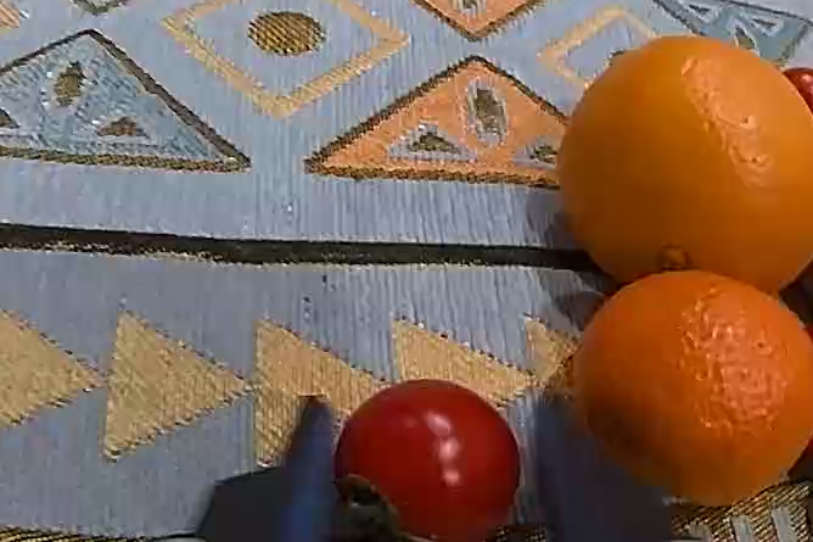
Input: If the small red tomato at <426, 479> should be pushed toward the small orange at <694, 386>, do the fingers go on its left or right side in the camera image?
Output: Left.
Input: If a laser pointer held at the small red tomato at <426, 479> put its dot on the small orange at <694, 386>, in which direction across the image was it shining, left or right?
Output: Right.
